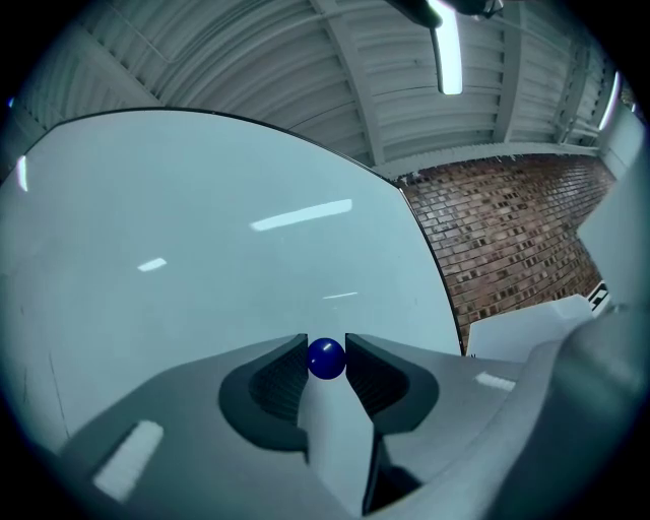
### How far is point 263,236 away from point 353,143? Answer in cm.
164.2 cm

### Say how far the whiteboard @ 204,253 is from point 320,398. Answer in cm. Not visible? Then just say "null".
15.5 cm

